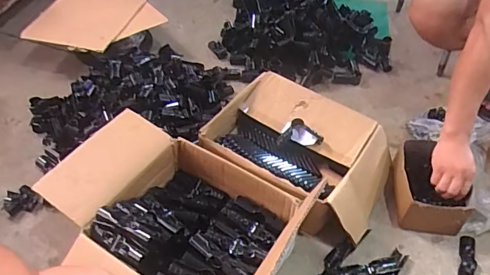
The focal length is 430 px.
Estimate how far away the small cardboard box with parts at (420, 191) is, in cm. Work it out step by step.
Endpoints: (432, 141), (432, 233)
True span: about 21.5 cm
Span in pixels = 233 - 141 = 92 px
Distance = focal length * true span / span in pixels = 430 * 21.5 / 92 = 100.5 cm
